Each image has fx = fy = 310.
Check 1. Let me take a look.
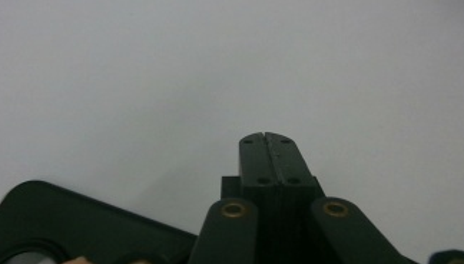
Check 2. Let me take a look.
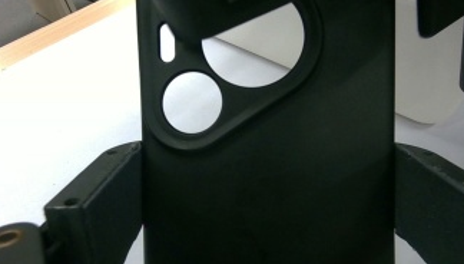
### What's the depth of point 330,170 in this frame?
0.079 metres.

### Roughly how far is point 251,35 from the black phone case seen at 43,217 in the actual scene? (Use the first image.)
0.155 metres.

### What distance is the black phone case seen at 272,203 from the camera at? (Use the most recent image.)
0.080 metres.

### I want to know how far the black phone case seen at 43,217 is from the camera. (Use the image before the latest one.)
0.137 metres.

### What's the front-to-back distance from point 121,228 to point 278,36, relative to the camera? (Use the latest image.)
0.190 metres.

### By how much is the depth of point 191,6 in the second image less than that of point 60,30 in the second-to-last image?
0.134 metres.

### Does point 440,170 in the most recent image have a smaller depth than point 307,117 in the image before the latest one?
Yes.

